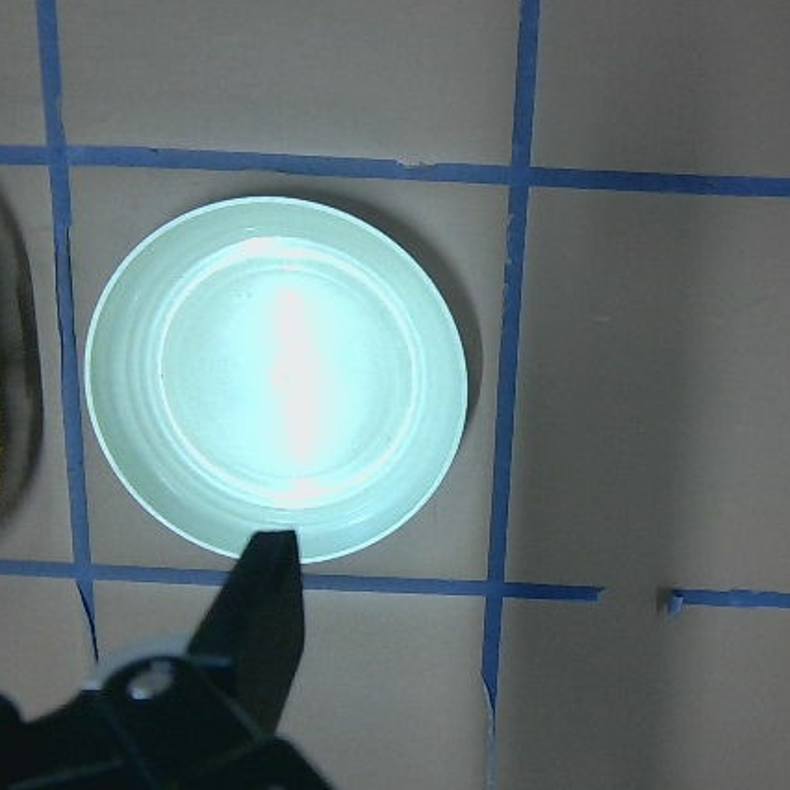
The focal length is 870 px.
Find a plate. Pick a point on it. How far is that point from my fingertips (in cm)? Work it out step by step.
Where the fingertips would meet: at (559, 551), depth ≈ 15.9 cm
Plate: at (279, 362), depth ≈ 46.4 cm
Ahead = object depth − fingertip depth = 46.4 − 15.9 = 30.5 cm
Right of the fingertips ≈ -12.8 cm
Down from the fingertips ≈ -2.7 cm
Distance = √(ahead² + right² + down²) = √(30.5² + (-12.8)² + (-2.7)²) = 33.2 cm
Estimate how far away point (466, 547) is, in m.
0.497
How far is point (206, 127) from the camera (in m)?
0.440
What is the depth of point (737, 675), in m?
0.518
